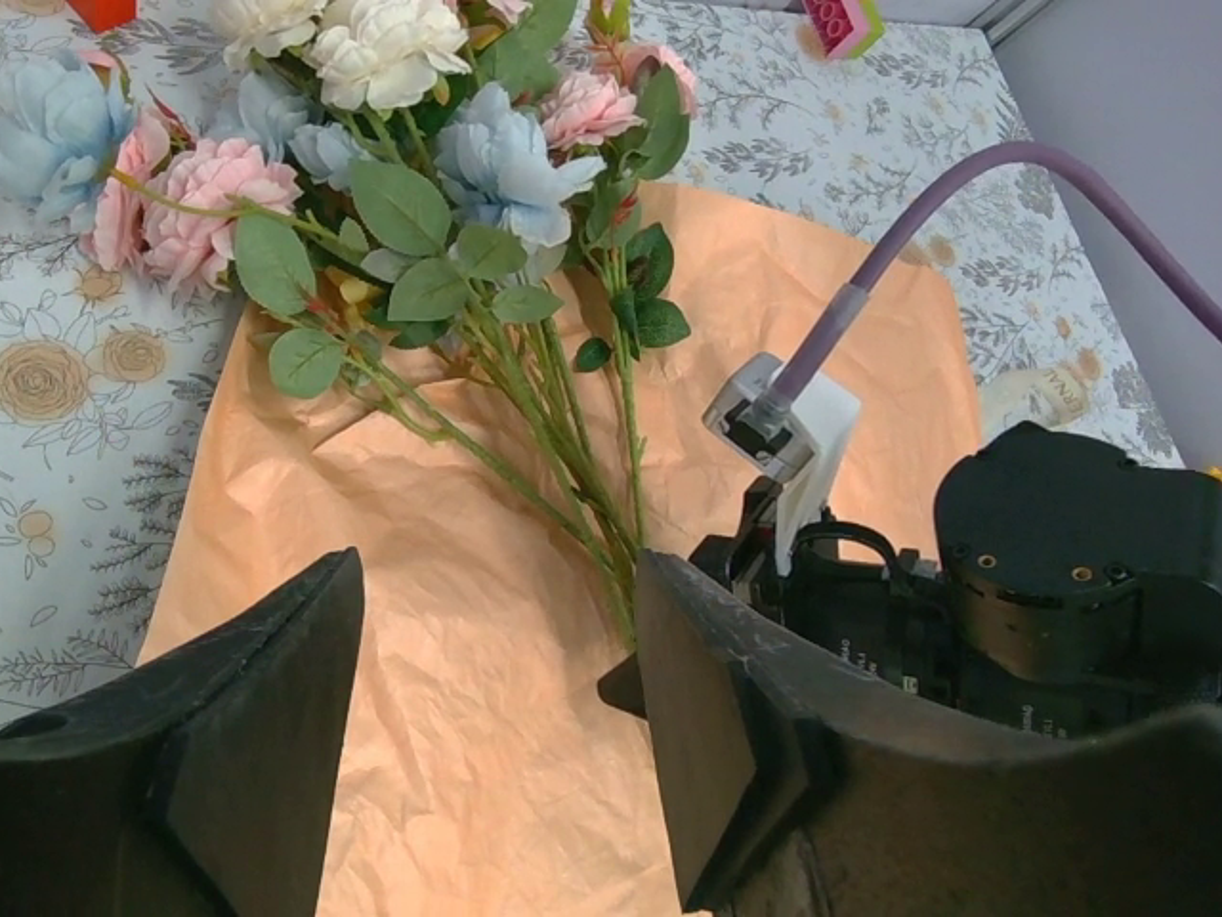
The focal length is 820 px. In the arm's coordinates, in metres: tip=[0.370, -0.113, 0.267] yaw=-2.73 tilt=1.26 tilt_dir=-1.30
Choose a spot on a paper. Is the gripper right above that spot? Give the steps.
Paper: at (499, 793)
Going straight down, the gripper lands at: (282, 691)
Error right in the picture ≈ 0.101 m
Error up in the picture ≈ -0.043 m
Picture right, in the arm's axes = (cos(yaw), sin(yaw)) = (cos(-2.73), sin(-2.73)) = (-0.916, -0.400)
Picture up, in the arm's axes = (-sin(yaw), cos(yaw)) = (0.400, -0.916)
Move = error right · picture right + error up · picture up = 0.101 · (-0.916, -0.400) + (-0.043) · (0.400, -0.916) = (-0.110, -0.001) m
New position = tip + move = (0.370, -0.113) + (-0.110, -0.001) = (0.260, -0.114) m
Length of the move = √((-0.110)² + (-0.001)²) = 0.110 m
Lined up (within 0.02 m)? 0.110 ≥ 0.02, so no
